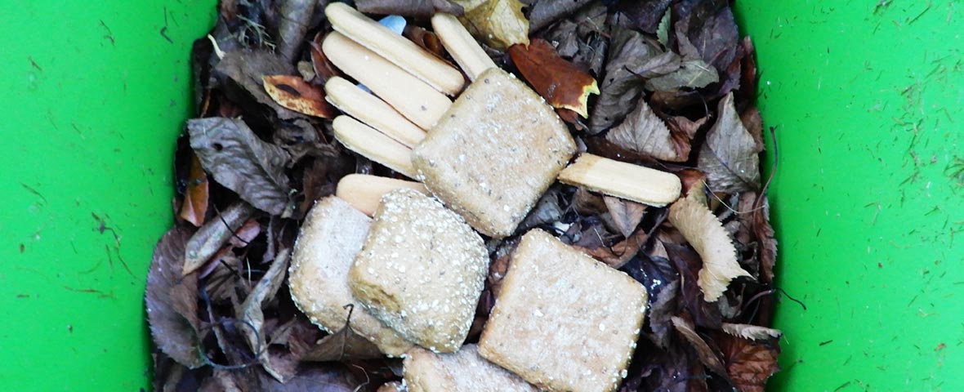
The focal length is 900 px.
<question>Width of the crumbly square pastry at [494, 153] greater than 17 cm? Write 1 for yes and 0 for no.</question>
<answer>0</answer>
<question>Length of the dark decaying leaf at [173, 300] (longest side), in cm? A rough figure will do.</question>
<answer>9 cm</answer>
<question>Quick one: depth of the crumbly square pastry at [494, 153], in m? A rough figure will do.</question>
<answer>0.65 m</answer>
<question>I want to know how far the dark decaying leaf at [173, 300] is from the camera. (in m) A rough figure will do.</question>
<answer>0.60 m</answer>
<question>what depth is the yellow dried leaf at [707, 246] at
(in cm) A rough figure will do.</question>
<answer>62 cm</answer>
